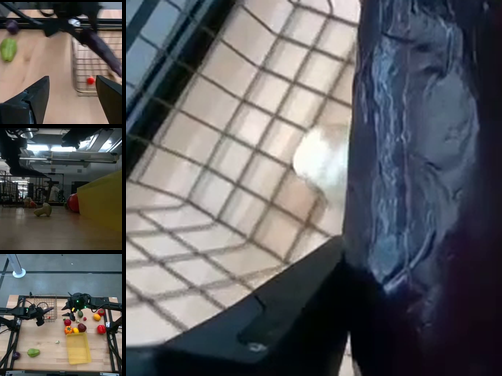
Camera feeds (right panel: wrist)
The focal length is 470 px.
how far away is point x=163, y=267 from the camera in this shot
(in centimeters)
33.0 cm

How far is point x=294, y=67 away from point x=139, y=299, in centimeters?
18.3 cm

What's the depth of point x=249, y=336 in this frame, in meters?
0.065 m

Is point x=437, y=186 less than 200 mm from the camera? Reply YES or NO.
YES

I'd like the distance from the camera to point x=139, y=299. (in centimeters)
33.5 cm

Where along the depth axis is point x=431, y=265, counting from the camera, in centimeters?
7.5 cm

